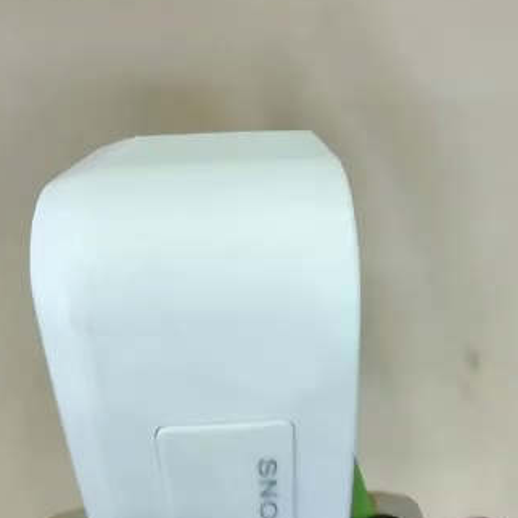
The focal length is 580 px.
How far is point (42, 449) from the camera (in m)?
0.226
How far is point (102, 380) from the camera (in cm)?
8.4
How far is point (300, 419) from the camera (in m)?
0.086
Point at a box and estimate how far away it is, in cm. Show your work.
Location: (195, 383)
Opposite edges: (59, 409), (356, 395)
Span in the image = sqrt((356 - 59)^2 + (409 - 395)^2) = 297 px
Physical span: about 4.5 cm
Depth = focal length * physical span / span in the image = 580 * 4.5 / 297 = 8.8 cm
